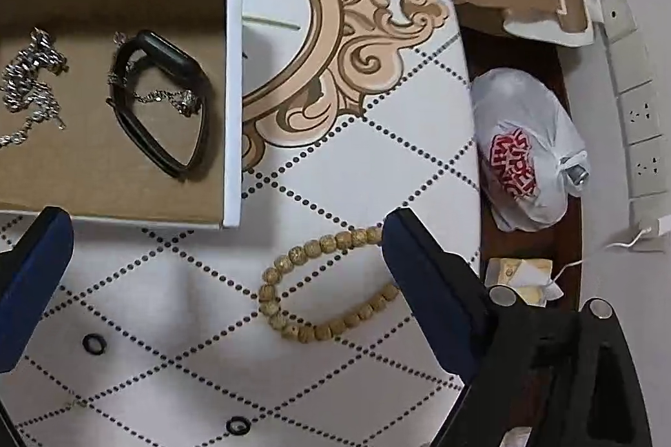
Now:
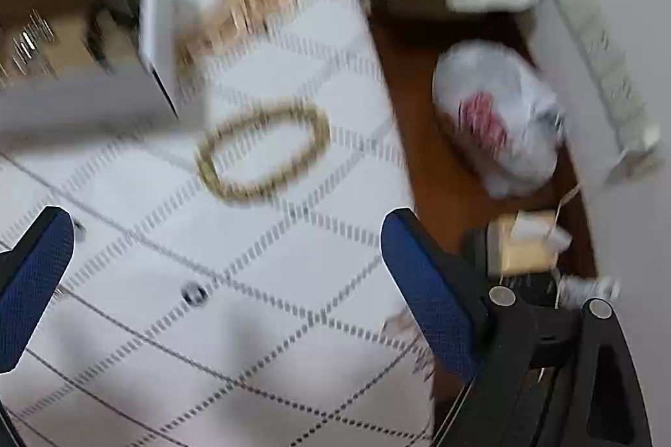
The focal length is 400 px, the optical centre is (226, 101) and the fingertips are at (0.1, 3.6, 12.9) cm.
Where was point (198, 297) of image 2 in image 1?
[239, 426]
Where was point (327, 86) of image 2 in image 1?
[426, 194]
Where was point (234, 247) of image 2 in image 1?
[286, 382]
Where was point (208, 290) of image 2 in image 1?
[251, 420]
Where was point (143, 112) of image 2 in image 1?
[194, 225]
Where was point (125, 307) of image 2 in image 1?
[154, 425]
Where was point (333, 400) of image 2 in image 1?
out of view
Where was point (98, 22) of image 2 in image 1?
[130, 65]
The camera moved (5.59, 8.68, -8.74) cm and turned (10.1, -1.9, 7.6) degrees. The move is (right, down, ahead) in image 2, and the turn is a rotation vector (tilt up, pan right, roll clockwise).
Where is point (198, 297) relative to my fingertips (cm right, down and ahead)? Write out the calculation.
Same point in image 1: (239, 426)
Lens distortion: too large to triangulate
Depth by eye ≈ 22.1 cm
Right of the camera ≈ -1.7 cm
Down from the camera ≈ 11.9 cm
Offset = (right, down, depth) − fingertips = (-1.7, 11.9, 22.1) − (0.1, 3.6, 12.9) = (-1.8, 8.3, 9.2) cm
Between the fingers? no
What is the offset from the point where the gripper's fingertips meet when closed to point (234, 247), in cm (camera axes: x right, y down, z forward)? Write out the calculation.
Same point in image 1: (286, 382)
Lens distortion: too large to triangulate
Depth by eye ≈ 23.3 cm
Right of the camera ≈ 0.5 cm
Down from the camera ≈ 8.9 cm
Offset = (right, down, depth) − fingertips = (0.5, 8.9, 23.3) − (0.1, 3.6, 12.9) = (0.4, 5.3, 10.4) cm
Between the fingers? no
